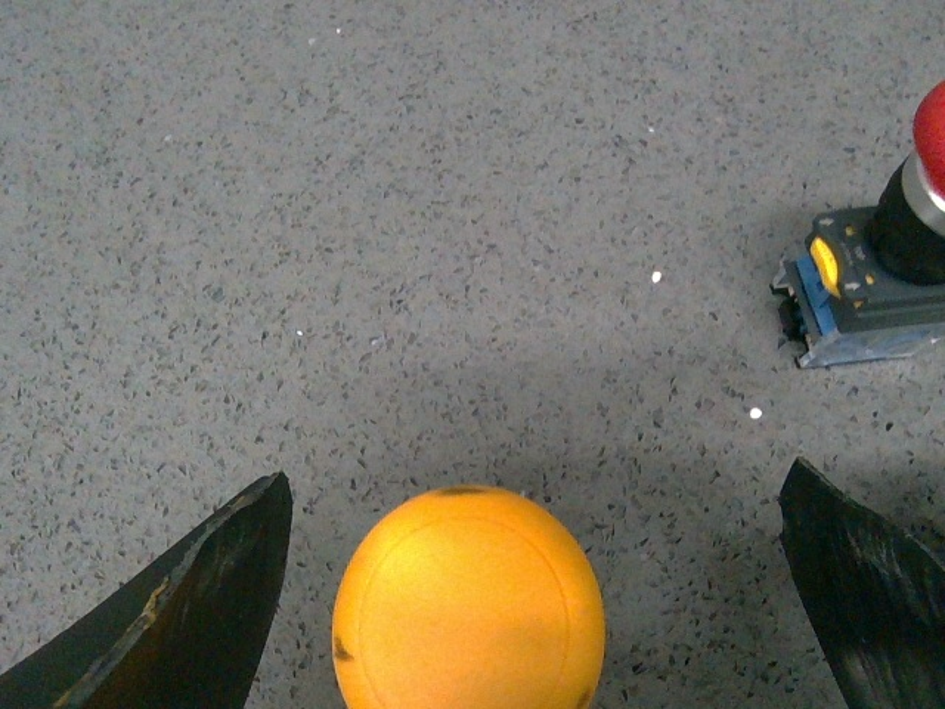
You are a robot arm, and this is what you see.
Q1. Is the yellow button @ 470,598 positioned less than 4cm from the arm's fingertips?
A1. yes

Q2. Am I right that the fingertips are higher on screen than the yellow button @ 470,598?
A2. yes

